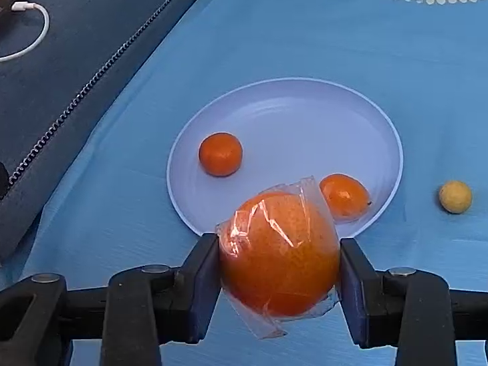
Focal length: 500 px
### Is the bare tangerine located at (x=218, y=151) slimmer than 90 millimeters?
yes

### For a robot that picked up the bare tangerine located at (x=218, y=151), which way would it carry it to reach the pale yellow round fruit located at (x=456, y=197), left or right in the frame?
right

